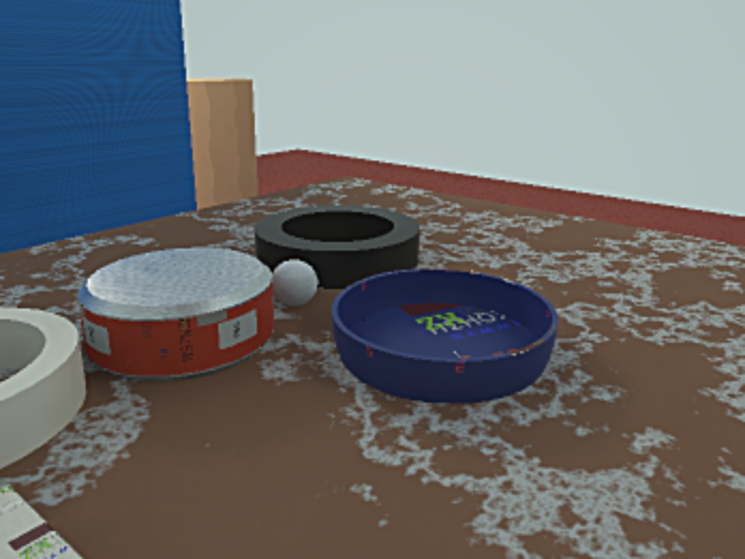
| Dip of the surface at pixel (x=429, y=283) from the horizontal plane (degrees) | 85° |
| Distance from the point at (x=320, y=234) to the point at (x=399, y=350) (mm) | 180 millimetres |
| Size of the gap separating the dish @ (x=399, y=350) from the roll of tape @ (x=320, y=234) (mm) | 34 millimetres |
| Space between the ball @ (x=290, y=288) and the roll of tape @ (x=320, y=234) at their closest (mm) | 14 millimetres |
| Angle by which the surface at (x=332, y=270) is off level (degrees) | 90° |
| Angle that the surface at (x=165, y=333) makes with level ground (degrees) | 90° |
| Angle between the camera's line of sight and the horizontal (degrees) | 21° |
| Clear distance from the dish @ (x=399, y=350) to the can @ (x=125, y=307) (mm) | 29 millimetres |
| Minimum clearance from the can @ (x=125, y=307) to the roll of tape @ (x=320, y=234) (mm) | 42 millimetres |
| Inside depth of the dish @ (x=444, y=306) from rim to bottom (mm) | 19 millimetres |
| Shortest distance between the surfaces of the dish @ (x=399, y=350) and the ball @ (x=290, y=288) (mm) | 27 millimetres |
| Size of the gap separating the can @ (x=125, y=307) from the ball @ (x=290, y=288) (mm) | 9 millimetres |
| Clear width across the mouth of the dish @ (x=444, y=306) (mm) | 102 millimetres |
